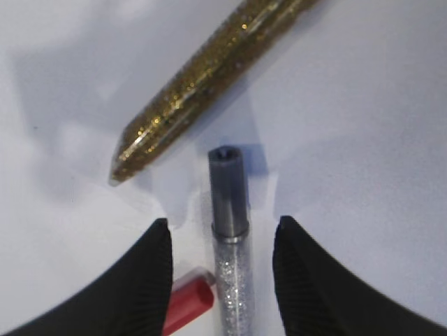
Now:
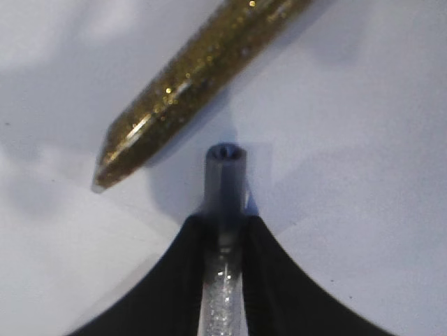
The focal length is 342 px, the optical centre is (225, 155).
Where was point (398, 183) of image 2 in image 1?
[377, 178]
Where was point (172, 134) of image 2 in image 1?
[178, 134]
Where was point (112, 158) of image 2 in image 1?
[126, 155]
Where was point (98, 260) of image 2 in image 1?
[112, 248]
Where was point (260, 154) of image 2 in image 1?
[254, 152]
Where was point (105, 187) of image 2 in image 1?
[120, 182]
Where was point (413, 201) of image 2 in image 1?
[391, 195]
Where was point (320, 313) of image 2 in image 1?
on the gripper
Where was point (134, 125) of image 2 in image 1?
[146, 127]
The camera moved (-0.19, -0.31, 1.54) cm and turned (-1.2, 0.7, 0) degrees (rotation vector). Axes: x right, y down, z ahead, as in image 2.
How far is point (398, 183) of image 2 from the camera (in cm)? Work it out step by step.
Same point in image 1: (377, 178)
Lens distortion: small
Corrected for the turn = (377, 178) rotated by (1.2, -0.7, 0) degrees = (372, 171)
Disparity in x = 372 − 398 = -26 px
Pixels from centre = 372 − 225 = 147 px
Depth = (focal length × move right − pixels from centre × move ahead) / disparity = (342 × (-0.19) − 147 × 1.54) / (-26) = (-64.98 − 226.38) / (-26) = -291.36 / (-26) = 11.2 cm
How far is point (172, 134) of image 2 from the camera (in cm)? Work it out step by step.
Same point in image 1: (178, 134)
Lens distortion: small
Corrected for the turn = (178, 134) rotated by (1.2, -0.7, 0) degrees = (174, 127)
Disparity in y = 127 − 134 = -7 px, too small to triangulate
Depth ≈ 8.9 cm
